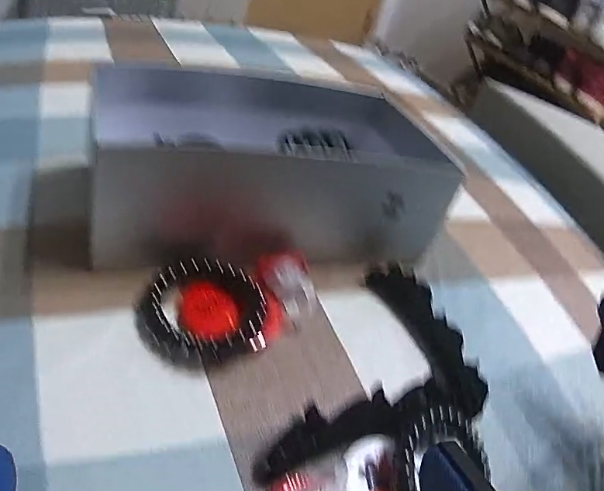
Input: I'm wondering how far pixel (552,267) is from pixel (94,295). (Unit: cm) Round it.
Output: About 33 centimetres.
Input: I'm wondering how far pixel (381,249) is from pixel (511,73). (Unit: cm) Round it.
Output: About 171 centimetres.
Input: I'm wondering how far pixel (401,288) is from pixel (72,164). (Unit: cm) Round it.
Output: About 20 centimetres.
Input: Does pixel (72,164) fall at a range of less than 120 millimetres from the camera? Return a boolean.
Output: False
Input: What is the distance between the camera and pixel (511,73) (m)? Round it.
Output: About 1.62 metres.
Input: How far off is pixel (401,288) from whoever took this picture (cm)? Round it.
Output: About 24 centimetres.
